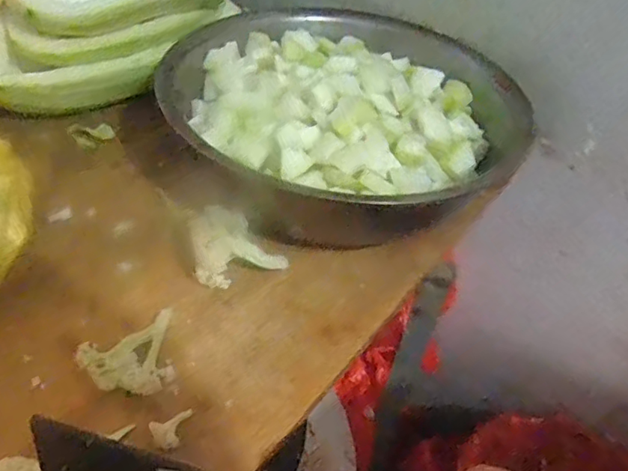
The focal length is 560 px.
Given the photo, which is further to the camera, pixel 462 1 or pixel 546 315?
pixel 546 315

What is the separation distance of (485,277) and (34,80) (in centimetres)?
68.1

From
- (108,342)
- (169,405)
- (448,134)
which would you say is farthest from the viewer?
(448,134)

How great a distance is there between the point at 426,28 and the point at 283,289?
411mm

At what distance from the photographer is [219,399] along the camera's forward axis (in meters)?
0.438

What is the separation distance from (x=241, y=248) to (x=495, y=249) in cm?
46.9

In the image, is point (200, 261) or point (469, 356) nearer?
point (200, 261)

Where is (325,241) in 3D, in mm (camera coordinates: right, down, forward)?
(11, 6, 563)

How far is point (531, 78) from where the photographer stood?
675mm

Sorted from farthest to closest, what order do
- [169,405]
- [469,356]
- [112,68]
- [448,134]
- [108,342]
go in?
[469,356], [112,68], [448,134], [108,342], [169,405]

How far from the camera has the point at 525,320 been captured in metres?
0.888

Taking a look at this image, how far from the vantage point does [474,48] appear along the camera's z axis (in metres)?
0.704

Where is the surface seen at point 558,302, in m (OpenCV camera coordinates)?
(0.357, 0.098, 0.834)

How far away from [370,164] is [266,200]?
0.354 feet

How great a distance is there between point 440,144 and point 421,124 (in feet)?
0.117

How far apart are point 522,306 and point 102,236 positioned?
0.635 m

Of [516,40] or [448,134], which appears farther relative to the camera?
[516,40]

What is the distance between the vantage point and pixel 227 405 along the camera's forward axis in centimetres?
43.6

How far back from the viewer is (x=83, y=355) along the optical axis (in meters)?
0.435

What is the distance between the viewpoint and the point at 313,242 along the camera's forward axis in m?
0.563

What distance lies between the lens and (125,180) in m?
0.613

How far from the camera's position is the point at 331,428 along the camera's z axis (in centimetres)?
60.0

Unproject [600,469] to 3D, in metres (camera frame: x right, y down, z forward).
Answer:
(0.460, 0.376, 0.911)
